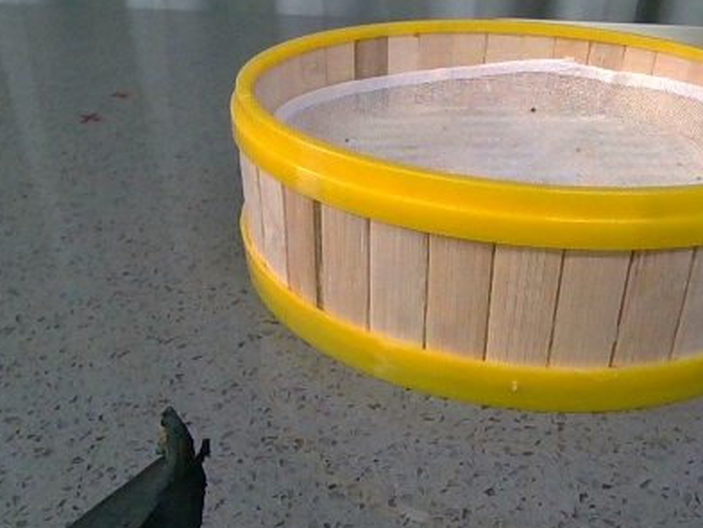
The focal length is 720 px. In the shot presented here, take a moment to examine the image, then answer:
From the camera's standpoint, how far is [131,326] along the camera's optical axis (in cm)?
23.7

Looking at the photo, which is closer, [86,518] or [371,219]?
[86,518]

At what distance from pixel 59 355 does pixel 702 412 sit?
19.1cm

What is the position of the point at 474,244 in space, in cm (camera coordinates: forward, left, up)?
(17.7, -3.1, 0.5)

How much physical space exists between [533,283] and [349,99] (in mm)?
183

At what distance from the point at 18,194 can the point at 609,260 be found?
0.264 meters

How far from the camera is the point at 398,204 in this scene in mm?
181

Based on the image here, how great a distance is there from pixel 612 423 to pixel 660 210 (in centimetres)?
6.2

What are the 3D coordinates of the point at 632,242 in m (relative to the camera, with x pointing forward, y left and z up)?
(0.169, -0.069, 0.005)

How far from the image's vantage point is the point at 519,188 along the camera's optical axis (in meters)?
0.171

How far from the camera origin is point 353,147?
0.312m

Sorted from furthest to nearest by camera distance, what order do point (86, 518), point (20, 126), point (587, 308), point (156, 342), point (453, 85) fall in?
point (20, 126)
point (453, 85)
point (156, 342)
point (587, 308)
point (86, 518)

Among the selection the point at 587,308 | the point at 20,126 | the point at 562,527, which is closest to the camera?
the point at 562,527

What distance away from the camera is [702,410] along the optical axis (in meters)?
0.194

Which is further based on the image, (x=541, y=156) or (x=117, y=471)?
(x=541, y=156)

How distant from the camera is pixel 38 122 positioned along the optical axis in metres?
0.421

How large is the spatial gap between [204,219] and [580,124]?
0.180 metres

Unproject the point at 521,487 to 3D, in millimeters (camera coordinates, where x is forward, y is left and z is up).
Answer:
(170, -42, -55)

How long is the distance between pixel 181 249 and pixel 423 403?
0.128 meters

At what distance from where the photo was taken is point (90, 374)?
0.215 m

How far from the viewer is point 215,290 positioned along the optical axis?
0.842 ft

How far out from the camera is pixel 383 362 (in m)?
0.205

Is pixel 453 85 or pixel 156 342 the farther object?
pixel 453 85
